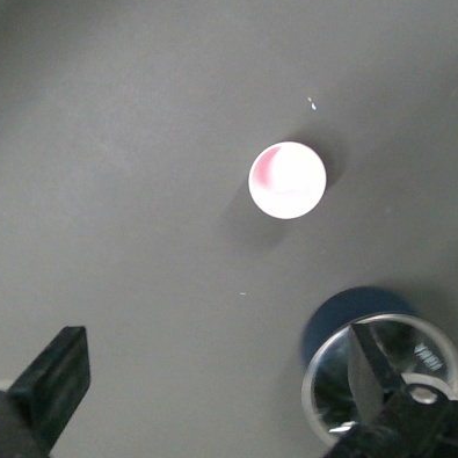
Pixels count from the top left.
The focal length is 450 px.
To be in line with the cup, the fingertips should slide 0.053 m to the right.
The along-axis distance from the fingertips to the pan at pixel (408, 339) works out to 0.301 m.
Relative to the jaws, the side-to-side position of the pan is 0.180 m to the right.
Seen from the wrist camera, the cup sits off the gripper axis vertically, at 0.037 m up.
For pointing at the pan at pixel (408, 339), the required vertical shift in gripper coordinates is down.
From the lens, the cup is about 0.506 m away.
